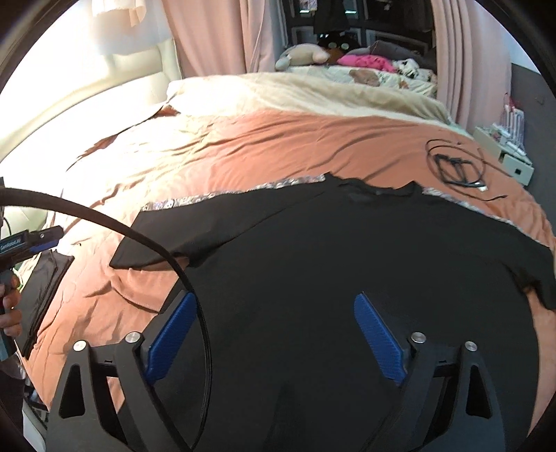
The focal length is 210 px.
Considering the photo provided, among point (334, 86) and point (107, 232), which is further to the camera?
point (334, 86)

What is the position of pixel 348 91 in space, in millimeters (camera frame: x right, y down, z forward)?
(311, -613, 764)

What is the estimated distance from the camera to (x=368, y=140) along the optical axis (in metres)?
0.533

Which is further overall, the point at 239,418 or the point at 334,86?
the point at 334,86

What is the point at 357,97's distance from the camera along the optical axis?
30.18 inches

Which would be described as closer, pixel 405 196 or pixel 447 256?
pixel 447 256

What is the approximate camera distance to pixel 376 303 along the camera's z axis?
0.299 ft

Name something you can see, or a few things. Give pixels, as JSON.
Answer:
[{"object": "coiled black cable", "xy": [455, 163]}]

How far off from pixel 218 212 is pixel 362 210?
255 millimetres

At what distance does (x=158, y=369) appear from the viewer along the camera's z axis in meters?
0.061

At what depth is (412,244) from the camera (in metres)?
0.302

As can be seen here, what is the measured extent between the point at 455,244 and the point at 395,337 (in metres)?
0.342

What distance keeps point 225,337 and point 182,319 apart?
17.8cm

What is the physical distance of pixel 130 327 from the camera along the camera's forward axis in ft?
0.814

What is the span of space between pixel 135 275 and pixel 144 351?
0.327 metres

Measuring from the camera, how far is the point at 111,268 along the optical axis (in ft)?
1.080

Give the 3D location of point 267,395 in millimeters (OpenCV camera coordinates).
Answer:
(-9, 171, 192)

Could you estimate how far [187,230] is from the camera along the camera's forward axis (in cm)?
35.8
